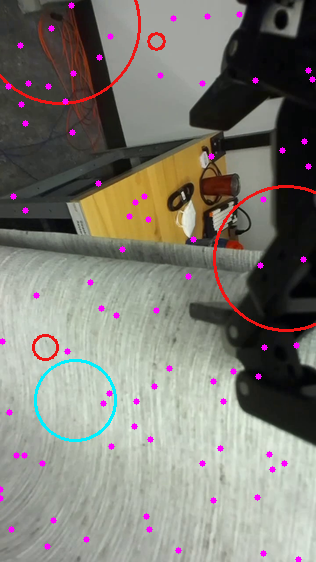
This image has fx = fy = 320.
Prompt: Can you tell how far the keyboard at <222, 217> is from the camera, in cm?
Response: 144.8 cm

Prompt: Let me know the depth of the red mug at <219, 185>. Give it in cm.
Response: 129.8 cm

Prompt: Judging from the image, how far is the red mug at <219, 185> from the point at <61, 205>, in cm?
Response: 68.1 cm

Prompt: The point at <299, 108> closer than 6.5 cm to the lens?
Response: no

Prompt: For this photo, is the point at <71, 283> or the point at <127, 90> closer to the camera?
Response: the point at <71, 283>

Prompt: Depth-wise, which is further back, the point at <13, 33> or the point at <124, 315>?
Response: the point at <13, 33>

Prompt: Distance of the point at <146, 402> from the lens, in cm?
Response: 17.6 cm

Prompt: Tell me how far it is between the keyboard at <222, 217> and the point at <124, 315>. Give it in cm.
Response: 133.7 cm

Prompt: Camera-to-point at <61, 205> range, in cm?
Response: 89.1 cm

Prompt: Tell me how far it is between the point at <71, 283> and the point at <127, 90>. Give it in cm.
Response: 155.3 cm

